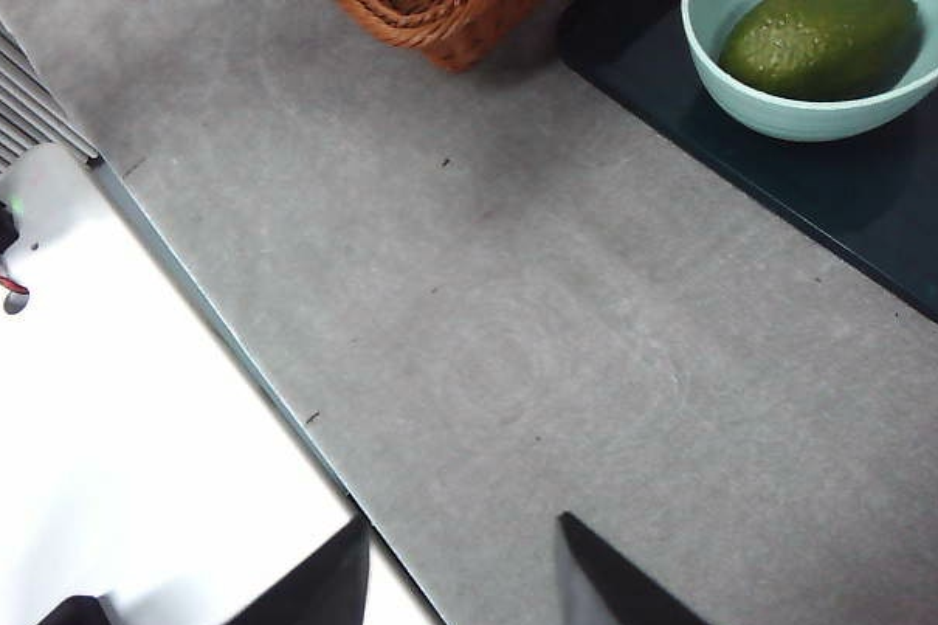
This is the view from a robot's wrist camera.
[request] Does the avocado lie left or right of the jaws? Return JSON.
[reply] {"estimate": "right"}
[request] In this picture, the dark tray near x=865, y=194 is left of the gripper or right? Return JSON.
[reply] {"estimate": "right"}
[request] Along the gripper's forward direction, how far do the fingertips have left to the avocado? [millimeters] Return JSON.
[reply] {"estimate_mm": 216}
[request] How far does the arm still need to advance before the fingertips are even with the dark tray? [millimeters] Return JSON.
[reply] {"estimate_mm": 220}
